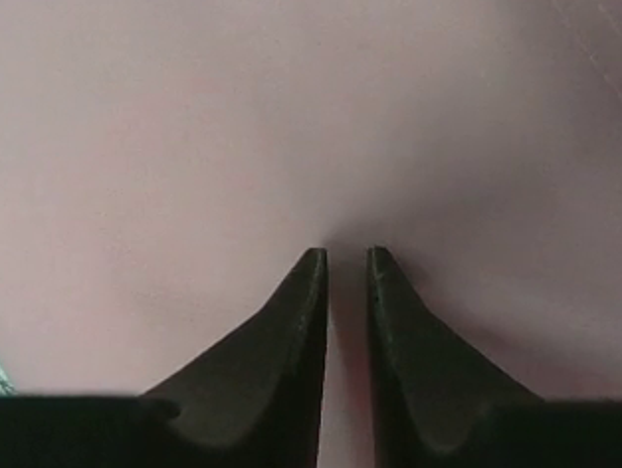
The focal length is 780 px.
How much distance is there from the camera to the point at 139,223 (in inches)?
7.54

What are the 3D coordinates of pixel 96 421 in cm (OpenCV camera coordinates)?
(-1.0, 0.8, 3.6)

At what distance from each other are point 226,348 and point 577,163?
0.079 metres

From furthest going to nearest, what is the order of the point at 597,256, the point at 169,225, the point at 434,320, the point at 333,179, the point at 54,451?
the point at 169,225 > the point at 333,179 > the point at 597,256 > the point at 434,320 > the point at 54,451

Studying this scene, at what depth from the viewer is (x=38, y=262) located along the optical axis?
0.687ft

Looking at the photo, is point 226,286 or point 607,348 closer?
point 607,348

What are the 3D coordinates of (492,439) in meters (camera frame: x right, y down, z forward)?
(0.009, 0.010, 0.040)

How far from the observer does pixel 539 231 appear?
0.487 ft

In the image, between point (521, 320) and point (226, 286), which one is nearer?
point (521, 320)

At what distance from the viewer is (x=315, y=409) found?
0.123 meters

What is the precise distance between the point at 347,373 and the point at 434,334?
0.070m

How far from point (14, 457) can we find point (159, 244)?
6.24 inches

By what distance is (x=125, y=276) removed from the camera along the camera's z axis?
0.198m

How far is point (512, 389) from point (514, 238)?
71 mm

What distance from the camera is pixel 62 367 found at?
214mm

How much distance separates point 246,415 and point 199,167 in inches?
4.44

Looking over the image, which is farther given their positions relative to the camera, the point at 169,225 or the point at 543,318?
the point at 169,225

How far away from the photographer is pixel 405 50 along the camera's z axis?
150mm

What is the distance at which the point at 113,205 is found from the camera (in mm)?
193

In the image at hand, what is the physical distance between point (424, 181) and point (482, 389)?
0.257ft

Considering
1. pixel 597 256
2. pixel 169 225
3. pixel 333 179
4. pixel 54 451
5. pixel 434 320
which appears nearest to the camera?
pixel 54 451

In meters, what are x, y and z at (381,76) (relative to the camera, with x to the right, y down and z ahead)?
(0.014, -0.032, 0.154)

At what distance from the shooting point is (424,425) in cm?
6.9
